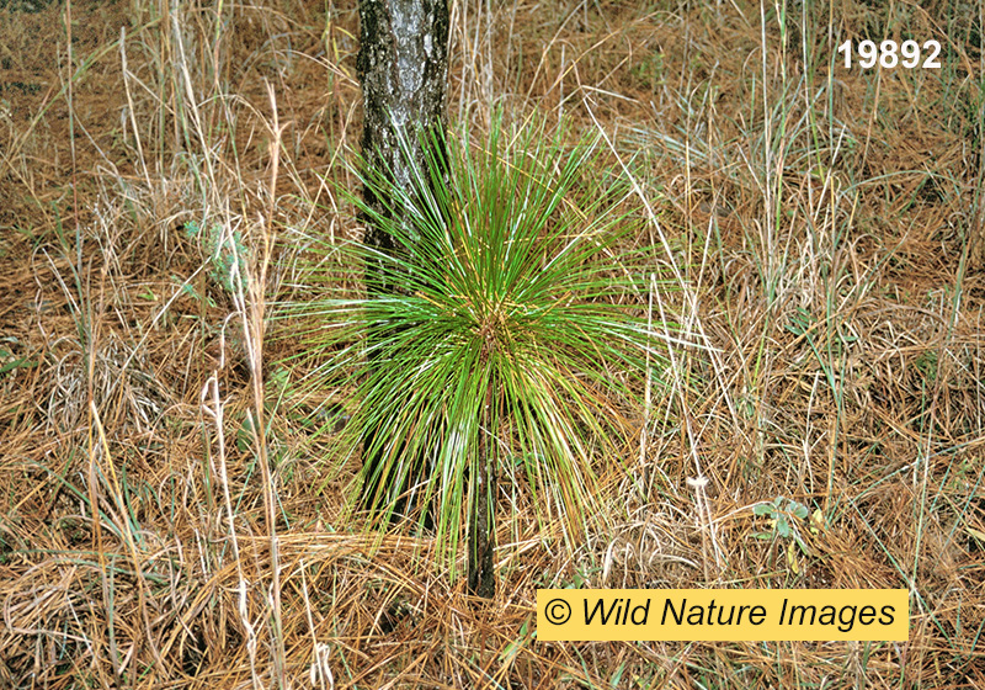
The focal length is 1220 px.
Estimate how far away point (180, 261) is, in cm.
249.9
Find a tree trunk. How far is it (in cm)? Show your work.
Pixel: (483, 505)
Endpoints: (480, 594), (490, 382)
Size in the image = sqrt((490 - 480)**2 + (594 - 382)**2) = 212 px
Physical size ~ 32.0 cm
Distance from the camera = focal length * physical size / size in the image = 1220 * 32.0 / 212 = 184.2 cm
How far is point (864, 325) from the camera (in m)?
2.302
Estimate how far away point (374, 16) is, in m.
1.861
